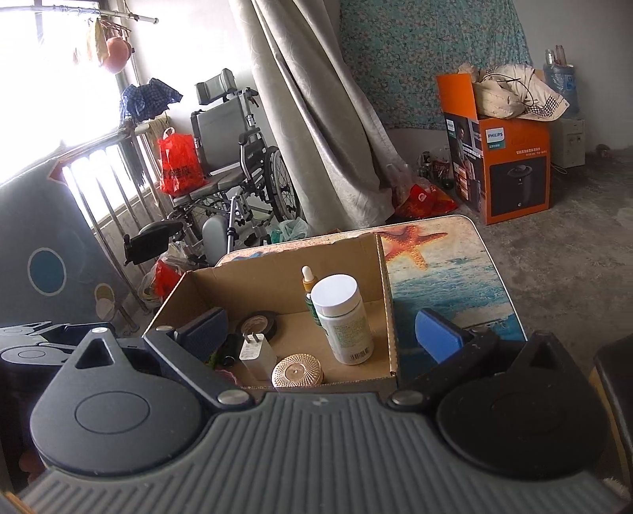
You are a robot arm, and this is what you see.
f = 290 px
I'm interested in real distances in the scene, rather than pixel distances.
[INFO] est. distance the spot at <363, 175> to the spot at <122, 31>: 1.79 m
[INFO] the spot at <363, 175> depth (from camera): 1.40 m
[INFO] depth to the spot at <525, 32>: 1.25 m
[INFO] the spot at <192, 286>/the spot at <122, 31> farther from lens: the spot at <122, 31>
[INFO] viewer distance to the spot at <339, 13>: 1.42 m
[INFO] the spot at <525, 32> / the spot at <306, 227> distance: 2.01 m
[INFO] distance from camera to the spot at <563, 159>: 1.45 m
